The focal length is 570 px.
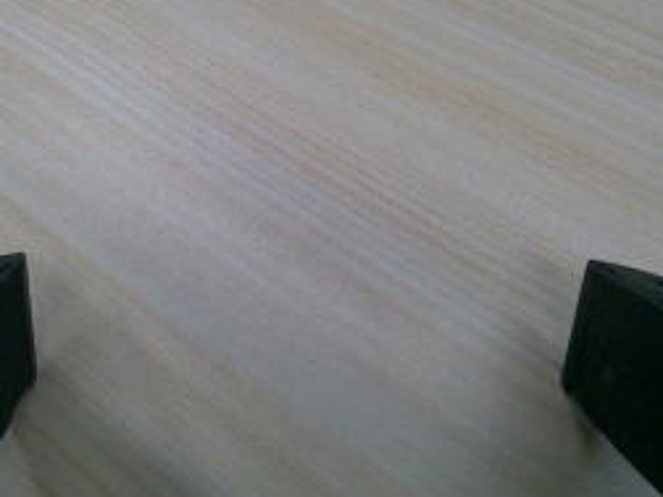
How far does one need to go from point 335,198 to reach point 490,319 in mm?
36

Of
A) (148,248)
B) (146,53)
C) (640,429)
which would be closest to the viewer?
(640,429)

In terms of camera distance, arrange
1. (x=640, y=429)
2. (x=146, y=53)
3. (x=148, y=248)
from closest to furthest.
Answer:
(x=640, y=429)
(x=148, y=248)
(x=146, y=53)

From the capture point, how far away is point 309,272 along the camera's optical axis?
0.353ft

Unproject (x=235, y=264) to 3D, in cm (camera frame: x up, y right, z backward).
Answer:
(-0.3, -1.8, -10.6)

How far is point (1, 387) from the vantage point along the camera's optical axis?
0.220 feet

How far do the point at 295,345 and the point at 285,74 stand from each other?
6.2 cm

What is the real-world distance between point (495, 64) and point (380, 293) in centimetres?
6.5

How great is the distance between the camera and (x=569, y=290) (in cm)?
11.3

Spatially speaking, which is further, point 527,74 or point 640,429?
point 527,74

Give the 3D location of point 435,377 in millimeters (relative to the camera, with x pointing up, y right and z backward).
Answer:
(-22, 17, -102)

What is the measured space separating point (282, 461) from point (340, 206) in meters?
0.05

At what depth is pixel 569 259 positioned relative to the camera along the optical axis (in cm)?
11.6

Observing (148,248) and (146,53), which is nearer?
(148,248)

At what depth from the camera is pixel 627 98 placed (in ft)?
0.45

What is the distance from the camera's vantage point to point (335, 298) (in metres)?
0.11

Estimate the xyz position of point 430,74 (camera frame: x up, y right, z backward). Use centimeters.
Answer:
(3.9, 2.2, -13.3)

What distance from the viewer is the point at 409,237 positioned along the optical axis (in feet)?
0.37

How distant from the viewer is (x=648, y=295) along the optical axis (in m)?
0.08

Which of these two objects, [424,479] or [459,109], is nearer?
[424,479]

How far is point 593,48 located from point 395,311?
0.08 meters

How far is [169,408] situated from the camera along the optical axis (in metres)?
0.09
